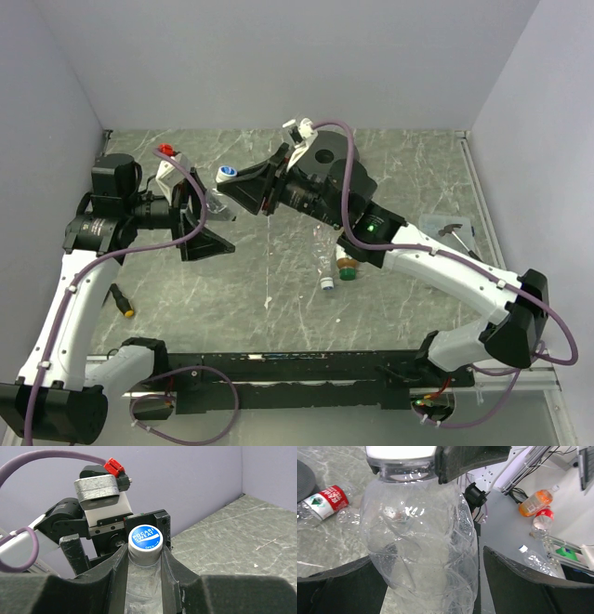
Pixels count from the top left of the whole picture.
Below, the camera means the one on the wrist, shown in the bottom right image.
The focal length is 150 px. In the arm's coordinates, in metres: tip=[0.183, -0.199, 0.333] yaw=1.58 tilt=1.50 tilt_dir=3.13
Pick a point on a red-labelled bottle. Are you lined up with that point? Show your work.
Red-labelled bottle: at (323, 502)
Spot straight below the gripper: (401, 602)
Gap right in the picture ~ -0.254 m
Gap up in the picture ~ 0.219 m
Picture right, in the arm's axes = (cos(yaw), sin(yaw)) = (cos(1.58), sin(1.58)) = (-0.009, 1.000)
Picture up, in the arm's axes = (-sin(yaw), cos(yaw)) = (-1.000, -0.009)
Move = gap right * picture right + gap up * picture up = -0.254 * (-0.009, 1.000) + 0.219 * (-1.000, -0.009) = (-0.217, -0.256) m
New position = tip + move = (0.183, -0.199) + (-0.217, -0.256) = (-0.034, -0.455) m
Distance to move = sqrt((-0.217)**2 + (-0.256)**2) = 0.336 m
Lined up (within 0.02 m)? 0.336 >= 0.02, so no
